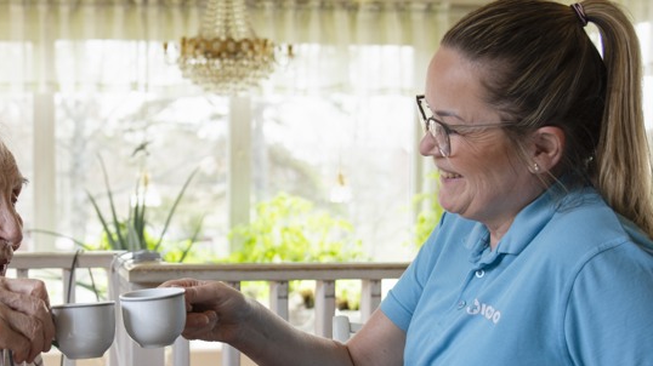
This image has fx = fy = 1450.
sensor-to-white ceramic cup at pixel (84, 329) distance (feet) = 5.5
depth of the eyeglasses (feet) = 5.6
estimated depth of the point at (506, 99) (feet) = 5.5
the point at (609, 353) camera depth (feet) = 5.1
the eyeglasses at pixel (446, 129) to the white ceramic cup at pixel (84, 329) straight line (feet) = 1.6
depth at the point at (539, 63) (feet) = 5.5
